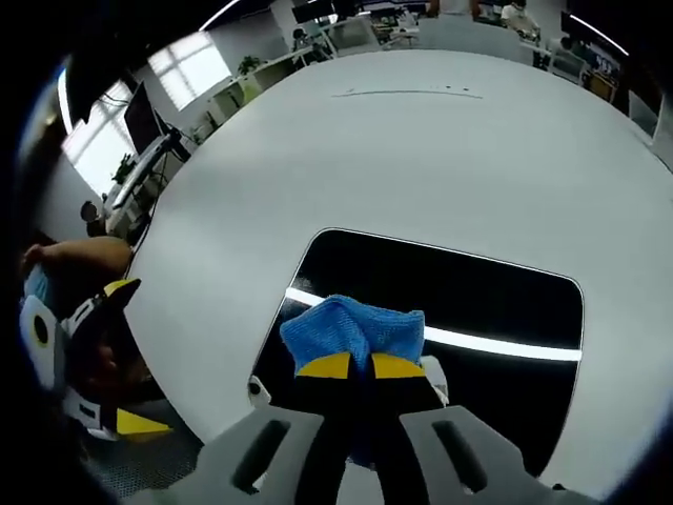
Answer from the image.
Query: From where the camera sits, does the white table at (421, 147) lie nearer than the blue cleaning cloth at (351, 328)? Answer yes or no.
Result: no
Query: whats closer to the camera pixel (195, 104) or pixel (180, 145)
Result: pixel (180, 145)
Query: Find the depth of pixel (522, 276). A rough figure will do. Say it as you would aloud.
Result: one hundred twenty-three millimetres
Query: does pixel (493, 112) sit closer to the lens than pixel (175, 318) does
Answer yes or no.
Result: no
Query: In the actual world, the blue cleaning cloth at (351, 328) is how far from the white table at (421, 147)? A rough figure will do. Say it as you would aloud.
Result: two hundred fourteen millimetres
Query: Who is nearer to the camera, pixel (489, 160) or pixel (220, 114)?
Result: pixel (489, 160)
